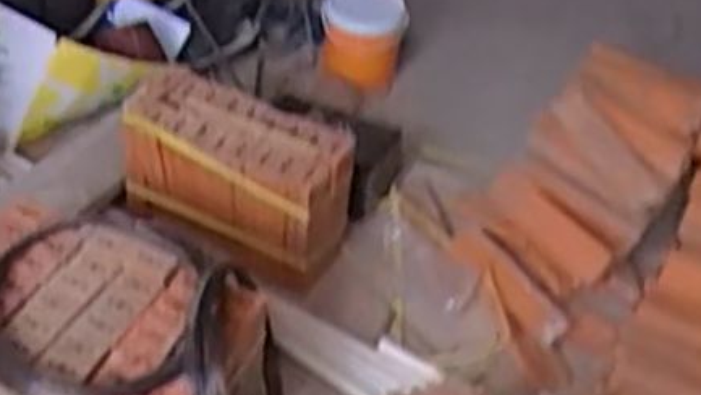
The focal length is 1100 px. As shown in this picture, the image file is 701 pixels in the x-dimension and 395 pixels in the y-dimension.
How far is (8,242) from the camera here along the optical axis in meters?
1.429

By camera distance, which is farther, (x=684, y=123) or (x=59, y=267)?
(x=684, y=123)

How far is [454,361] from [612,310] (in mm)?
278

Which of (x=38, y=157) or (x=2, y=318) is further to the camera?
(x=38, y=157)

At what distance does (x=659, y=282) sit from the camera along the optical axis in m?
1.749

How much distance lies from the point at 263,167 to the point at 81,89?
0.371 m

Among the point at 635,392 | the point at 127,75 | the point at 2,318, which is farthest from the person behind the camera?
the point at 127,75

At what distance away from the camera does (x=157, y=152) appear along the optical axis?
5.477 ft

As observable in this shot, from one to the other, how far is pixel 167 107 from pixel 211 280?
14.56 inches

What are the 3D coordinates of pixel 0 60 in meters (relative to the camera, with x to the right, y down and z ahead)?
(-0.536, -0.212, 1.704)

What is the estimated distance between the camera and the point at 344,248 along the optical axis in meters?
1.748

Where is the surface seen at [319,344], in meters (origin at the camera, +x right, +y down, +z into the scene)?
(-0.044, 0.213, 1.649)

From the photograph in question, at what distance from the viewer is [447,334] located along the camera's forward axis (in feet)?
5.574

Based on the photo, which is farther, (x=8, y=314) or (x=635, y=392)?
(x=635, y=392)

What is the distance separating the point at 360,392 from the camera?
5.288 ft

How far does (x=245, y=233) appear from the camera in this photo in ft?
5.436

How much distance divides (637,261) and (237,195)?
2.115ft

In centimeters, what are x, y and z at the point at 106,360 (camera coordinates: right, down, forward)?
(-28.6, 18.9, 133.3)

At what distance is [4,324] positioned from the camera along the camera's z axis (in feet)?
4.423

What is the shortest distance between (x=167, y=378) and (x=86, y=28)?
2.688ft

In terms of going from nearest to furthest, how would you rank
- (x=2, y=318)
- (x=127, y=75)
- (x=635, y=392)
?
(x=2, y=318) → (x=635, y=392) → (x=127, y=75)

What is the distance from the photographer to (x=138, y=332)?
4.475 feet

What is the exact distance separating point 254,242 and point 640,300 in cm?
61.1
